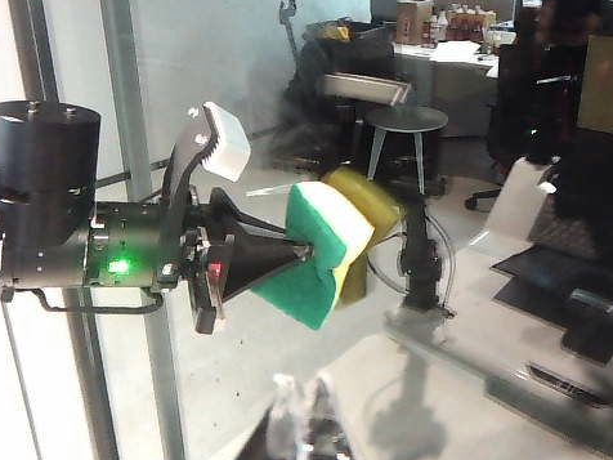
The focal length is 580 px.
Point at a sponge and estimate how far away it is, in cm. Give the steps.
Location: (320, 254)
Endpoints: (280, 309), (341, 194)
Size in pixels = sqrt((341 - 280)**2 + (309 - 194)**2) = 130 px
Physical size ~ 10.3 cm
Distance = focal length * physical size / size in pixels = 580 * 10.3 / 130 = 46.0 cm
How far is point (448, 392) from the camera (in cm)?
100.2
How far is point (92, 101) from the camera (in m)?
0.67
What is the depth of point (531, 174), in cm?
152.0
